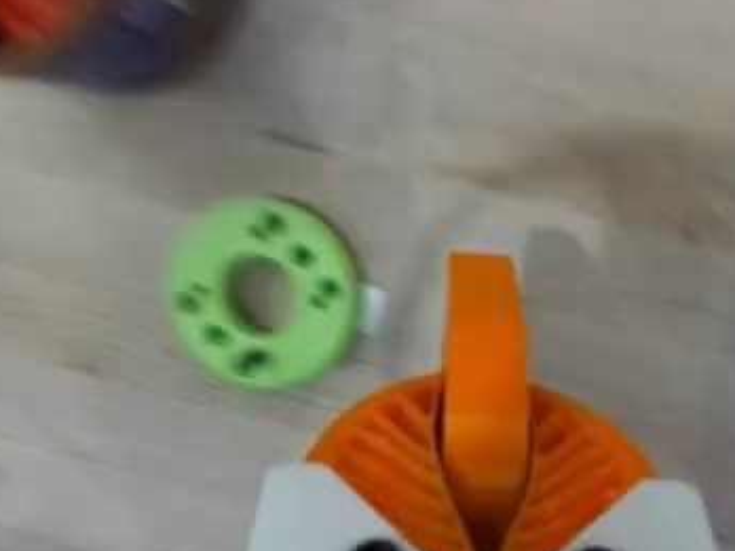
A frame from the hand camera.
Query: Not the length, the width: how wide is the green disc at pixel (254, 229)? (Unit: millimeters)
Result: About 89 mm, judging by the image.
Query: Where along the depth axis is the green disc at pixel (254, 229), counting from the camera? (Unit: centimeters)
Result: It's roughly 35 cm from the lens.
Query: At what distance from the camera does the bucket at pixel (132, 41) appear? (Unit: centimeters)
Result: Depth: 30 cm.
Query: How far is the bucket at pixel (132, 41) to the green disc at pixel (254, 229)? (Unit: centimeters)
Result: About 9 cm.
